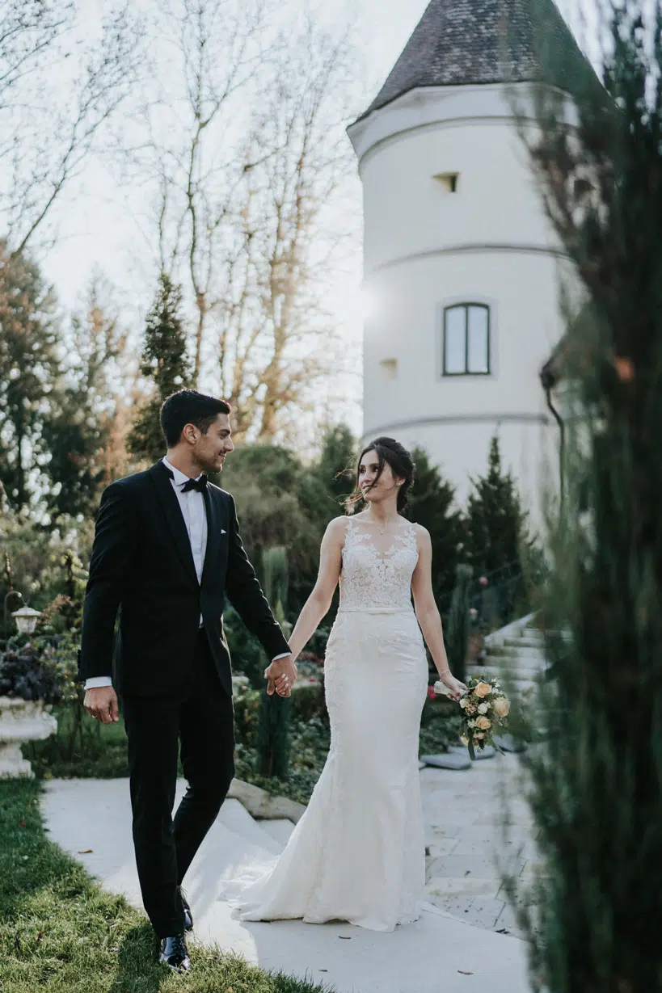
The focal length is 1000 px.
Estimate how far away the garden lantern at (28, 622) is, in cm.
970.3
